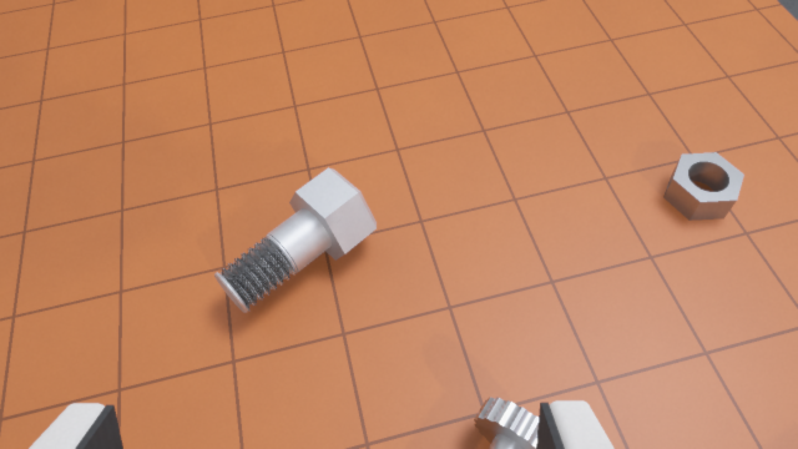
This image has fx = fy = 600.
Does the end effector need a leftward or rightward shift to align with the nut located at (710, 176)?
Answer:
The answer is right.
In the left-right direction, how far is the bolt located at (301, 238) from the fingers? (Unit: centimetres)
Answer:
Best guess: 2.6 cm left.
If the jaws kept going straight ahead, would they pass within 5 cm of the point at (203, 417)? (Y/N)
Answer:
N
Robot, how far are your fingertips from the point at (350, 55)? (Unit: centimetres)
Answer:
Close to 25.4 cm.
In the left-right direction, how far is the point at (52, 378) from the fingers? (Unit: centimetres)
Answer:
12.0 cm left to line up with the point at (52, 378).
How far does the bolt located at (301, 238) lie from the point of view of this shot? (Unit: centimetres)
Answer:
Somewhere near 23.2 cm.
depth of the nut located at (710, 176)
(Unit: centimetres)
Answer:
Estimated at 26.3 cm.
